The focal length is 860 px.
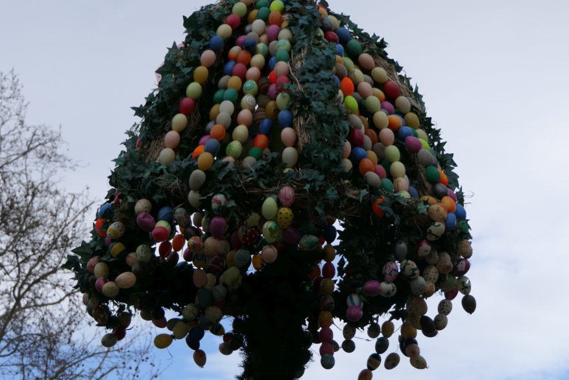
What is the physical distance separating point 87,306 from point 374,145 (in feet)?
9.80

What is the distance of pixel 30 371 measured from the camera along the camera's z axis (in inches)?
473

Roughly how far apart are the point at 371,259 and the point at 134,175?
218 cm

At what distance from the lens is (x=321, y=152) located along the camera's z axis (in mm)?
6841

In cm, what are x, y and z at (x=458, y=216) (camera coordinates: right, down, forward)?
(155, 24, 764)

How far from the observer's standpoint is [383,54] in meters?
8.49

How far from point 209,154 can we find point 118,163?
3.10 ft

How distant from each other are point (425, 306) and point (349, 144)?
1770mm

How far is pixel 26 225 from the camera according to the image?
13.0 meters

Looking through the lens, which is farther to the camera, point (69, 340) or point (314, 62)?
point (69, 340)

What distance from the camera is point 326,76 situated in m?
7.28

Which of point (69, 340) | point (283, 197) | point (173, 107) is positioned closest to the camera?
point (283, 197)

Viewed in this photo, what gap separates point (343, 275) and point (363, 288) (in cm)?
84

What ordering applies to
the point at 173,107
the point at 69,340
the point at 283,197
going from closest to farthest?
the point at 283,197
the point at 173,107
the point at 69,340

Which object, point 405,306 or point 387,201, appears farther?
point 405,306

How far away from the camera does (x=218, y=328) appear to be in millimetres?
8198

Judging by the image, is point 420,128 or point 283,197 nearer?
point 283,197

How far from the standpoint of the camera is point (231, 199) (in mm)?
6783

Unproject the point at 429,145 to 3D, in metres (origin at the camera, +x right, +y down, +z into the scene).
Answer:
(1.36, -0.42, 8.06)

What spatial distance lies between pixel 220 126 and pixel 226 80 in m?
0.59

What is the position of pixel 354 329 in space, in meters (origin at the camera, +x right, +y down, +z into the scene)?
(0.68, 1.34, 8.29)

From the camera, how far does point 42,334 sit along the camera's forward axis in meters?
12.2

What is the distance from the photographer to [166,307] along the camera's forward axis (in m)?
7.95
